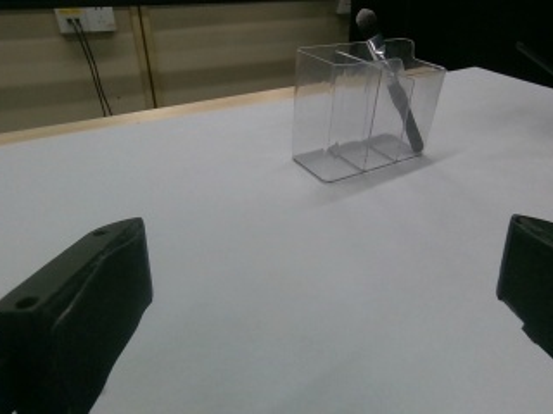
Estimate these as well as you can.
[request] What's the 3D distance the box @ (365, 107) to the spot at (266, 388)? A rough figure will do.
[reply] Straight-line distance, the box @ (365, 107) to the spot at (266, 388): 220 millimetres.
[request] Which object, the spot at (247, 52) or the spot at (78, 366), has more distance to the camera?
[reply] Of the spot at (247, 52) and the spot at (78, 366), the one farther from the camera is the spot at (247, 52).
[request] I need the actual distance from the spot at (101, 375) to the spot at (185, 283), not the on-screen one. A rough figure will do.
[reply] From the spot at (101, 375) to the spot at (185, 283) it is 157 millimetres.
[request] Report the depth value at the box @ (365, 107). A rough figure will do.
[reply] From the lens, the box @ (365, 107) is about 299 millimetres away.
